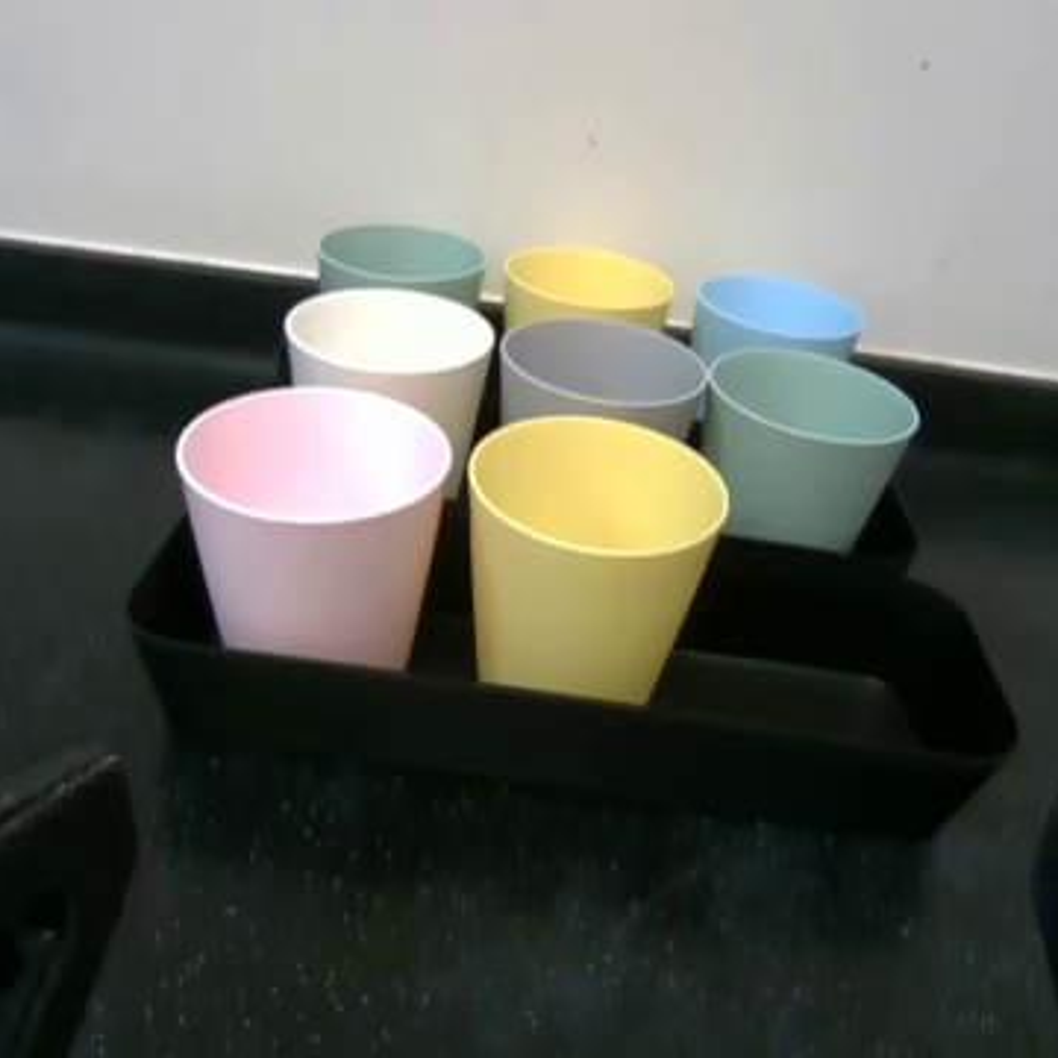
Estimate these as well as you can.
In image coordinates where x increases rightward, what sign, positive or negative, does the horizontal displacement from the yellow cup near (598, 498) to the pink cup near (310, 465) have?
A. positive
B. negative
B
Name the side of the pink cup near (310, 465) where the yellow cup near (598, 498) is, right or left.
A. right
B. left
A
